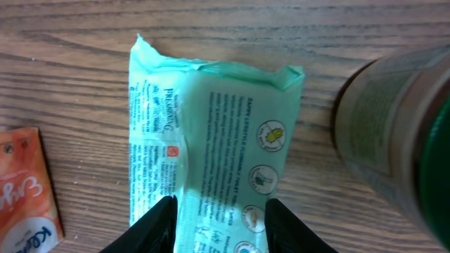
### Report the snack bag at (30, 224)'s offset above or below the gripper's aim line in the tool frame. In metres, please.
Down 0.031 m.

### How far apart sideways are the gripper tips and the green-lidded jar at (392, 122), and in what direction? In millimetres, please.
Right 50 mm.

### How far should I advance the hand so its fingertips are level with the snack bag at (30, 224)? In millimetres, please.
18 mm.

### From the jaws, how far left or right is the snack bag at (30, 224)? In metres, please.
Left 0.106 m.

